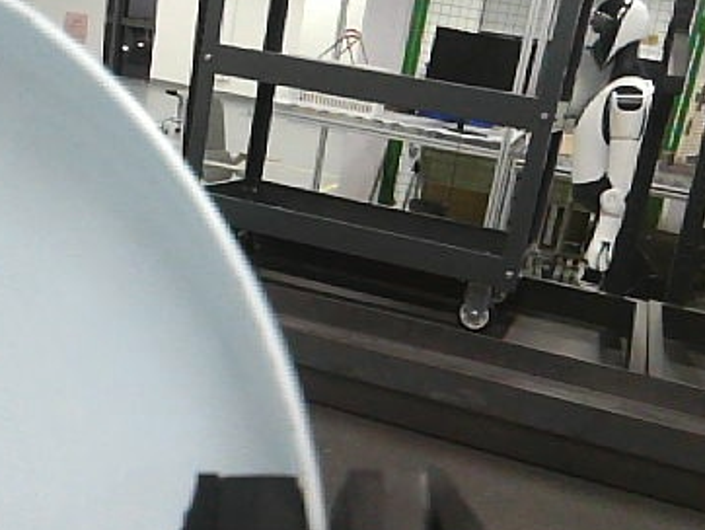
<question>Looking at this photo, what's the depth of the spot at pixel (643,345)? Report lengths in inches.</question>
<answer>about 64.7 inches</answer>
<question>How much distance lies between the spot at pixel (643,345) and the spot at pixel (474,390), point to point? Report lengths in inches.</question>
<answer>about 28.1 inches</answer>
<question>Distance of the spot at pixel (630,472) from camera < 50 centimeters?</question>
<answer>no</answer>
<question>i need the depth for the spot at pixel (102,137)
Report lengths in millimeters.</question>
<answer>about 135 millimeters</answer>
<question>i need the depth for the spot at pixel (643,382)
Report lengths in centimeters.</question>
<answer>about 123.8 centimeters</answer>
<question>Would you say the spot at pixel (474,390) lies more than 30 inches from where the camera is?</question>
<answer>yes</answer>
